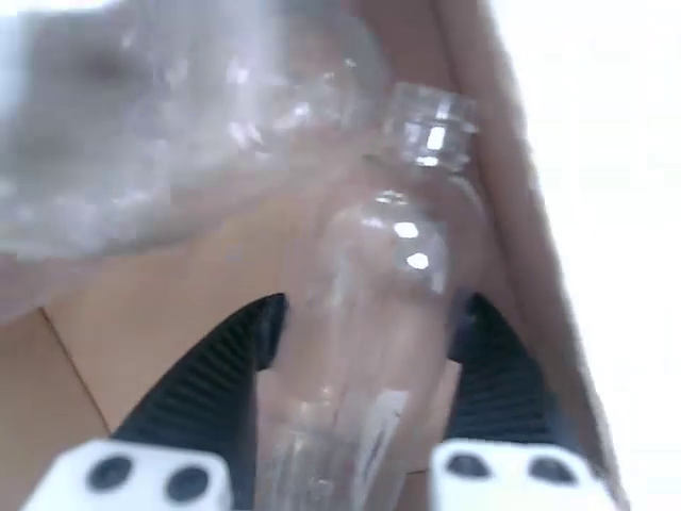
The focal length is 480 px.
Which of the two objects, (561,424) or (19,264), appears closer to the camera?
(561,424)

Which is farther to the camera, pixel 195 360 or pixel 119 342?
pixel 119 342

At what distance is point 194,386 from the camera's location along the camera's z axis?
98 mm

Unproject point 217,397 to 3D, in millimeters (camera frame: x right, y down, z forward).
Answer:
(-27, 28, 97)

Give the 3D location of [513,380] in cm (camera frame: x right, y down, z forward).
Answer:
(3.4, 2.6, 10.1)

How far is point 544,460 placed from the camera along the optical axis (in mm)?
78

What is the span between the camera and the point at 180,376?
3.93 inches

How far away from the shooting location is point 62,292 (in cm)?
16.5

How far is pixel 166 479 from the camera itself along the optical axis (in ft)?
0.239

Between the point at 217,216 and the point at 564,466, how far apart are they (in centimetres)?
12.0

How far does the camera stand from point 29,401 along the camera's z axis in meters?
0.178

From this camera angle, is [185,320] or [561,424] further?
[185,320]

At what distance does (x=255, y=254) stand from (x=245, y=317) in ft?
0.115

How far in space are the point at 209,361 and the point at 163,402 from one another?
15 mm

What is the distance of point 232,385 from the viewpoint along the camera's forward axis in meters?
0.101

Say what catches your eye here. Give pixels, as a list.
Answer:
- box wall (511, 213)

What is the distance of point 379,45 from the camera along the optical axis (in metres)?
0.137
